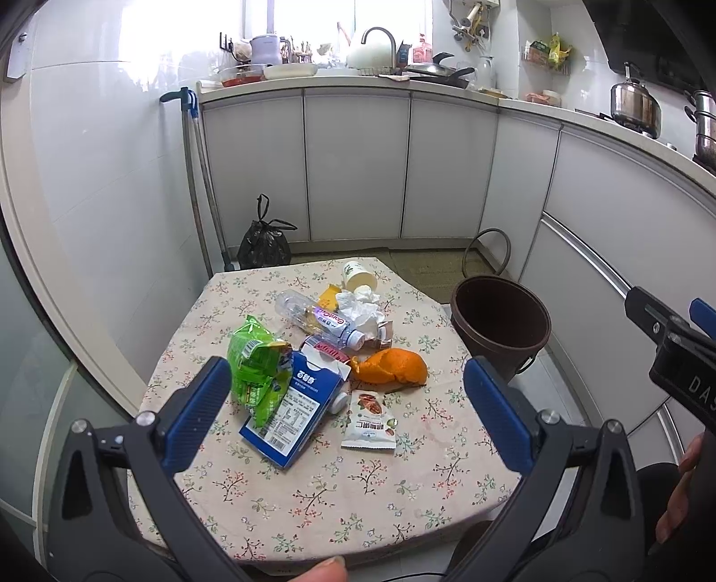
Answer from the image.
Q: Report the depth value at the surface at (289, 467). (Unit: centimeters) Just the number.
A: 31.0
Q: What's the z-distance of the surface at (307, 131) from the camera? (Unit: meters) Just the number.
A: 0.877
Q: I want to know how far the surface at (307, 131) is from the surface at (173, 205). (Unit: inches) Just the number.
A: 20.8
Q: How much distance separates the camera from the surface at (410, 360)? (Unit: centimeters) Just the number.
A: 40.6
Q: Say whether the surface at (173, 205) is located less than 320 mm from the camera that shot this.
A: no
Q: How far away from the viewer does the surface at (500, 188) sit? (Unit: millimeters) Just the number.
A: 942
